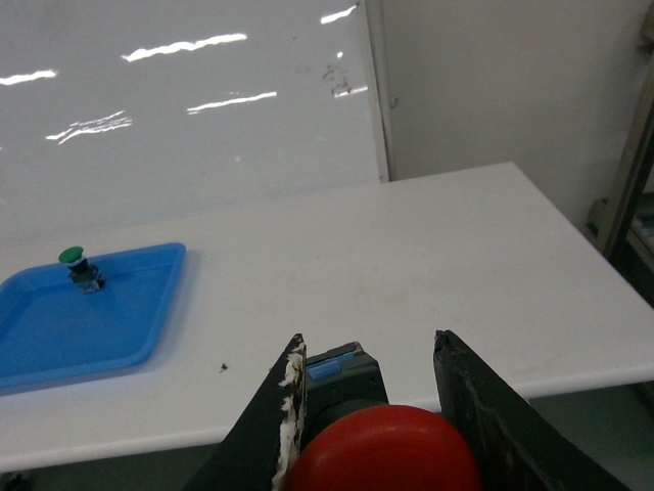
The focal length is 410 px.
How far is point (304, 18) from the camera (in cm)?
72.6
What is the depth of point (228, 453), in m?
0.063
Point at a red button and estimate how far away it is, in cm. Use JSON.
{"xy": [384, 451], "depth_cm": 6.6}
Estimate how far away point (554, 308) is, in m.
0.512
